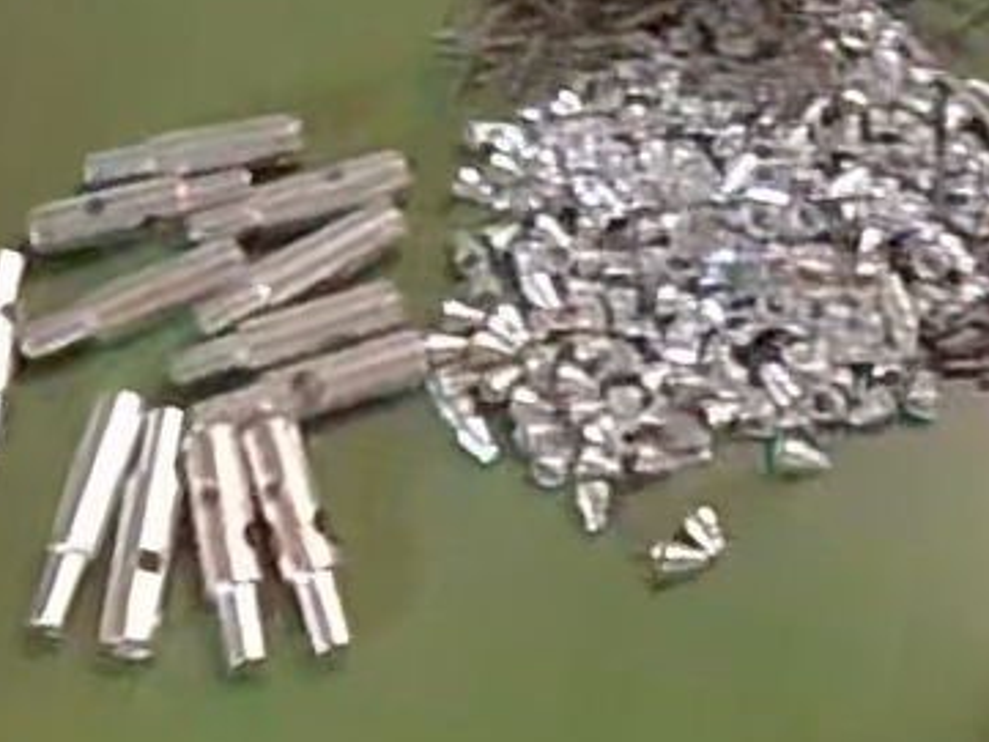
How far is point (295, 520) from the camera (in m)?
0.313
